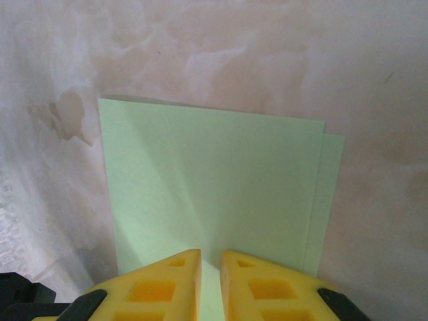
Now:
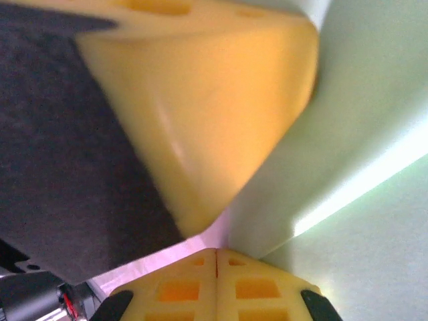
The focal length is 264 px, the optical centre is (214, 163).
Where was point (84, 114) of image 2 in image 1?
out of view
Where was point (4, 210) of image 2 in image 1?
out of view
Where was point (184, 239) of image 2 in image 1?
moved
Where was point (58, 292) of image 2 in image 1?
out of view
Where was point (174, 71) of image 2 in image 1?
out of view
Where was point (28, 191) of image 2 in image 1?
out of view
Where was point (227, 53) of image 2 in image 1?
out of view
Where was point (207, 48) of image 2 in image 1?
out of view
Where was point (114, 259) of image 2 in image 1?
moved
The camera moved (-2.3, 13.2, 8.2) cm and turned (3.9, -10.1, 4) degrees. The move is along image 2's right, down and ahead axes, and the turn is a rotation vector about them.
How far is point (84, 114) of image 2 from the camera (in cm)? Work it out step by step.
Same point in image 1: out of view, so can't triangulate
Estimated depth ~ 2.8 cm
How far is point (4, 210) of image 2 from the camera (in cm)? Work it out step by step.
Same point in image 1: out of view, so can't triangulate
Estimated depth ~ 3.9 cm
